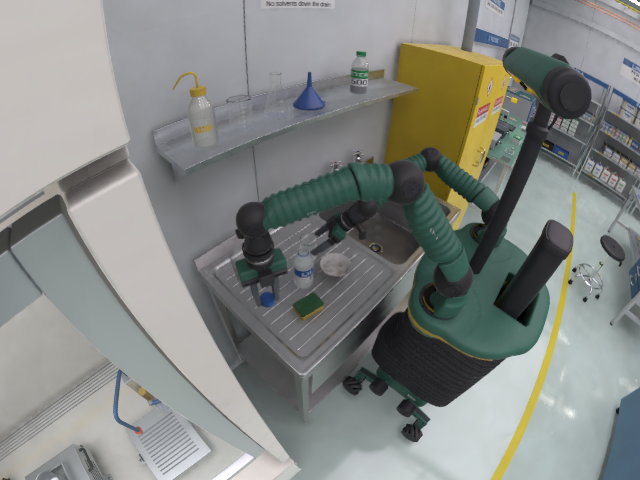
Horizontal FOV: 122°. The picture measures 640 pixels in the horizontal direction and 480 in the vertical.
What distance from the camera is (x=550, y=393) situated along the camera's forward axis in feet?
4.97

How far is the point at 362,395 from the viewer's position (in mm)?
1630

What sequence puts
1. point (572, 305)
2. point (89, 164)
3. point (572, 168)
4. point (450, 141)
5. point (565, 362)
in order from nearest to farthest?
point (89, 164)
point (450, 141)
point (565, 362)
point (572, 305)
point (572, 168)

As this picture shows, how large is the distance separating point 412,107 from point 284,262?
1.31m

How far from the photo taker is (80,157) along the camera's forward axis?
6.9 cm

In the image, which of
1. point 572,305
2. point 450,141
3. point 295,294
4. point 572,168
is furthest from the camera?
point 572,168

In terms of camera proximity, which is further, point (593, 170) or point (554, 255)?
point (593, 170)

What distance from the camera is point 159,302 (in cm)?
12.4

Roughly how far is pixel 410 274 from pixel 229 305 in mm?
767

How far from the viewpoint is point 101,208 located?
0.273 feet

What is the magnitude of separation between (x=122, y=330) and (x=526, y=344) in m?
0.94

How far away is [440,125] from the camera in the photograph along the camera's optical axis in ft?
4.78

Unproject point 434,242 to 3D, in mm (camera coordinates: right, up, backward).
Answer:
(252, -5, -627)

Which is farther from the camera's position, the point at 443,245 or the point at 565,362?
the point at 565,362

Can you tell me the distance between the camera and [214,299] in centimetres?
124.9

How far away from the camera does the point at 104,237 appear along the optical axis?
0.291 ft

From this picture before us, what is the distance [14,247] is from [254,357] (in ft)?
5.50

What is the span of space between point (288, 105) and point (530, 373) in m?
2.29

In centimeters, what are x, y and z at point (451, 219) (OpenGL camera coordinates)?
(67.2, 10.5, -143.2)

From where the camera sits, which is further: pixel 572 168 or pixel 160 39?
pixel 572 168

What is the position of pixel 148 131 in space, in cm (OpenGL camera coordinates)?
(-49.3, 31.2, -72.7)

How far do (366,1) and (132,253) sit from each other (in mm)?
1438

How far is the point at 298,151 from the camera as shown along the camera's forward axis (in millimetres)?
1263
